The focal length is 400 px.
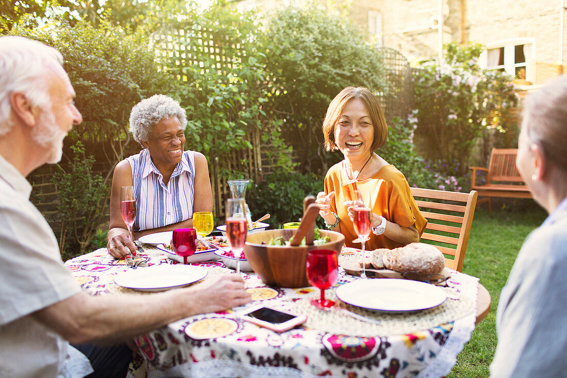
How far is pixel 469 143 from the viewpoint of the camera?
29.4 feet

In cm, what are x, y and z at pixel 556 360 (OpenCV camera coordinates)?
(55, 35, 81)

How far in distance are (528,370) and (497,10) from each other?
1291 centimetres

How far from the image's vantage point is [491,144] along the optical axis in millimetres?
9383

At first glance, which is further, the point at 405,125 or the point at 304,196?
the point at 405,125

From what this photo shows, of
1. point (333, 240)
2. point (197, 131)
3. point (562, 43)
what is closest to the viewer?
point (333, 240)

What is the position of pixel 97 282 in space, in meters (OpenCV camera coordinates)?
(-0.74, 0.38, 1.60)

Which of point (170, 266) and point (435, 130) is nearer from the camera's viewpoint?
point (170, 266)

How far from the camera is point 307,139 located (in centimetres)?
698

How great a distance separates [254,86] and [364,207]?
462 centimetres

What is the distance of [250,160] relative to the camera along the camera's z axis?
19.5 ft

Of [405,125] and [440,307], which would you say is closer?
[440,307]

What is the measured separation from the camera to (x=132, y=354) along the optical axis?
1.71m

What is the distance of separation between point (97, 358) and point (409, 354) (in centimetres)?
125

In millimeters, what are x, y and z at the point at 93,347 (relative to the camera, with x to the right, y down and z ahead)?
(-785, 654, 1653)

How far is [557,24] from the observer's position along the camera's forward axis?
10.3 m

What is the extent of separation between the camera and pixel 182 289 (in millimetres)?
1317

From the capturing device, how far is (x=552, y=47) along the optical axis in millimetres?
10453

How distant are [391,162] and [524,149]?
20.3ft

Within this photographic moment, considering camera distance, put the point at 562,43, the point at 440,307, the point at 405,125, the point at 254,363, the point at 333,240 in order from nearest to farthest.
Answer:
the point at 254,363
the point at 440,307
the point at 333,240
the point at 405,125
the point at 562,43

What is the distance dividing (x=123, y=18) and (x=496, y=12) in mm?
9881

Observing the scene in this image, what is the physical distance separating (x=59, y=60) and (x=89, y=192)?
125 inches

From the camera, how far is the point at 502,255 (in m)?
5.25
